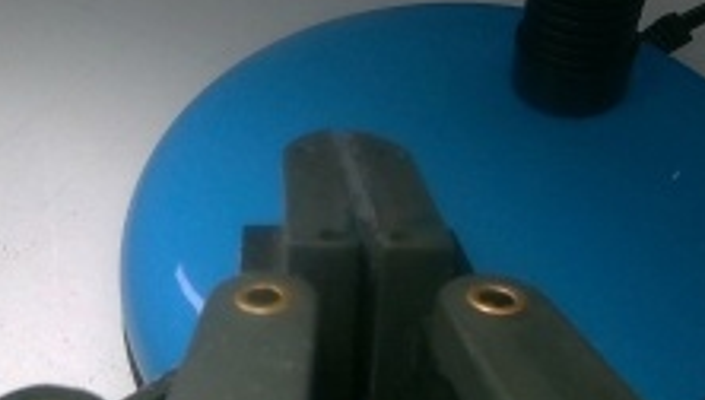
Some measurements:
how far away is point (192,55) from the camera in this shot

215 mm

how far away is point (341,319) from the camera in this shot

83 mm

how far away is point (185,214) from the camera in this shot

138 mm

